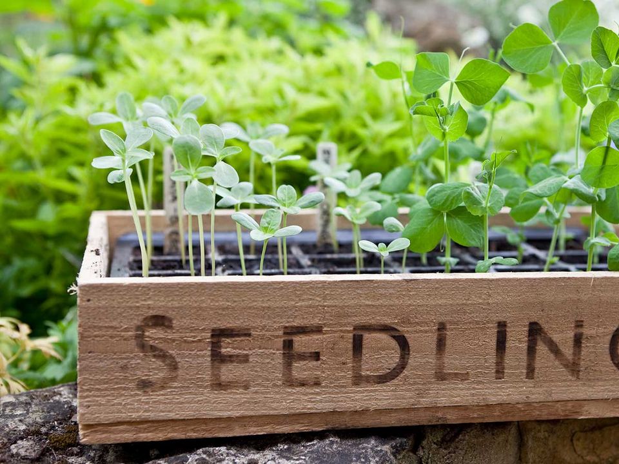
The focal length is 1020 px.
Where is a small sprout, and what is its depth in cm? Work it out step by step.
Location: (265, 229)
Endpoints: (233, 220), (296, 234)
Size in the image = √((296 − 233)² + (234 − 220)²) = 65 px
Physical size ≈ 3.7 cm
Depth = focal length × physical size ÷ size in the image = 1020 × 3.7 ÷ 65 = 58.1 cm
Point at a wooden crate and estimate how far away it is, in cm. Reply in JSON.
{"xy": [419, 343], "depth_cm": 56.6}
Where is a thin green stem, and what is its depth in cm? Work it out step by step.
Location: (136, 221)
Endpoints: (124, 159), (147, 276)
Size in the image = √((147 − 124)² + (276 − 159)²) = 119 px
Physical size ≈ 6.9 cm
Depth = focal length × physical size ÷ size in the image = 1020 × 6.9 ÷ 119 = 59.1 cm
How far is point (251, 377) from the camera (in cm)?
55.2
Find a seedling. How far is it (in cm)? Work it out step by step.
Location: (450, 115)
Endpoints: (445, 272), (448, 57)
Size in the image = √((448 − 445)² + (272 − 57)²) = 215 px
Physical size ≈ 12.5 cm
Depth = focal length × physical size ÷ size in the image = 1020 × 12.5 ÷ 215 = 59.3 cm
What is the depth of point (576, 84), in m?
0.596
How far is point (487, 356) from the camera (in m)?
0.576
